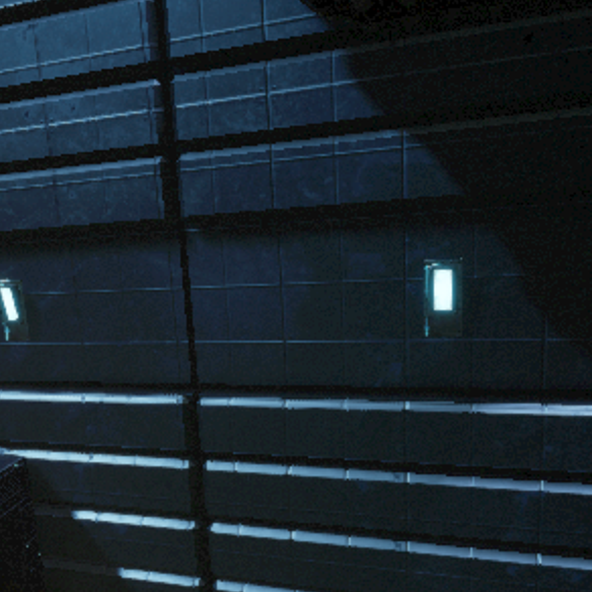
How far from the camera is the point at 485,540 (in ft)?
26.8

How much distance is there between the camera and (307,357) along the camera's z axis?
846 centimetres

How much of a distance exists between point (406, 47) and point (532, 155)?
1756 mm

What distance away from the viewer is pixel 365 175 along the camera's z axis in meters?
7.80

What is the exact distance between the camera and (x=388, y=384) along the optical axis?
27.2 feet

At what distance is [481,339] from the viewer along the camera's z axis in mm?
8022

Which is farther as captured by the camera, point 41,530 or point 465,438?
point 41,530

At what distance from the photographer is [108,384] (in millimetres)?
9331

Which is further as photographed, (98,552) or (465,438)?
(98,552)

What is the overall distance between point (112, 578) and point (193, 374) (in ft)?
11.7

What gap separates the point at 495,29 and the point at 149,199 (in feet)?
14.0

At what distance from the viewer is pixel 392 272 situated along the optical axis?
810 centimetres

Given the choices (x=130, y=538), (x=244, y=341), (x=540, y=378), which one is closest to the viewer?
(x=540, y=378)

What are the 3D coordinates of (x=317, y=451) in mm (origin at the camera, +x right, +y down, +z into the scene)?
(237, 2040, 8385)

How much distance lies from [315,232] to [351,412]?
2.29m

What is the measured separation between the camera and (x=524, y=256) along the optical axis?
25.6 feet

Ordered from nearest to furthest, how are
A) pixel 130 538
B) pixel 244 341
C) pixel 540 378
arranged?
pixel 540 378 < pixel 244 341 < pixel 130 538

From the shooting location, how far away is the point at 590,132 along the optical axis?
733 cm

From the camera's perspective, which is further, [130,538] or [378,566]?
[130,538]

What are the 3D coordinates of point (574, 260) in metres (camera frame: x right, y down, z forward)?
(2.97, -0.33, 7.72)

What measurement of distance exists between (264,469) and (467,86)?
16.9ft

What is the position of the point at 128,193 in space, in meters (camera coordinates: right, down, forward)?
(-2.21, -1.31, 8.38)

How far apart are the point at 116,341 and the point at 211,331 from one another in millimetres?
1457
